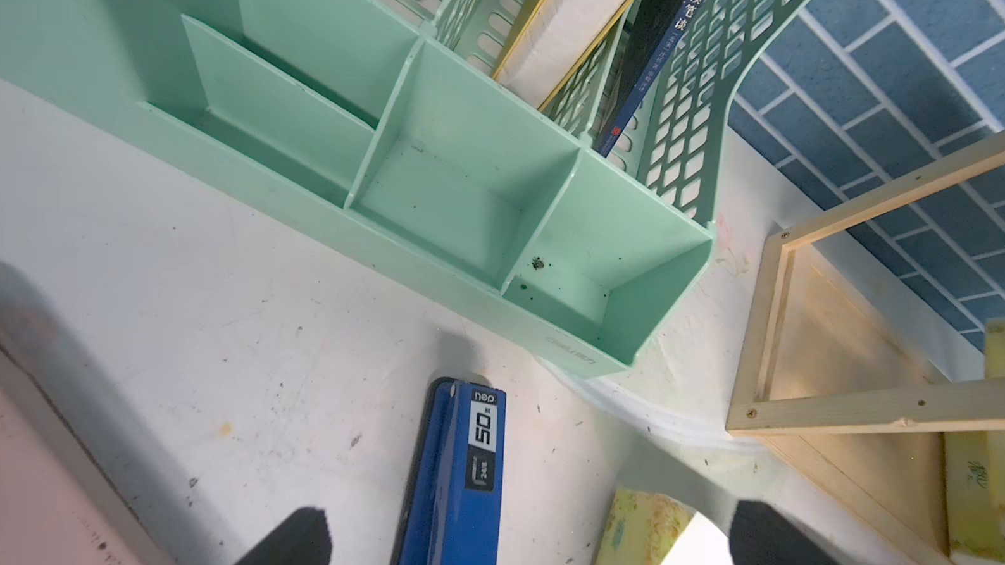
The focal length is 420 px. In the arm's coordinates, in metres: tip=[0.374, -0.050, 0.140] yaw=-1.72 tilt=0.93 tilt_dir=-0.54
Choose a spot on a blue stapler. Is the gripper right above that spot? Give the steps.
Blue stapler: at (455, 493)
Where the gripper would land: (403, 476)
Gap right in the picture ≈ 0.012 m
Gap up in the picture ≈ -0.003 m
Picture right, in the arm's axes = (cos(yaw), sin(yaw)) = (cos(-1.72), sin(-1.72)) = (-0.149, -0.989)
Picture up, in the arm's axes = (-sin(yaw), cos(yaw)) = (0.989, -0.149)
Move = gap right × picture right + gap up × picture up = 0.012 × (-0.149, -0.989) + (-0.003) × (0.989, -0.149) = (-0.005, -0.011) m
Goal = tip + move = (0.374, -0.050) + (-0.005, -0.011) = (0.369, -0.061) m
Distance to move = √((-0.005)² + (-0.011)²) = 0.012 m
Lined up (within 0.02 m)? 0.012 < 0.02, so yes
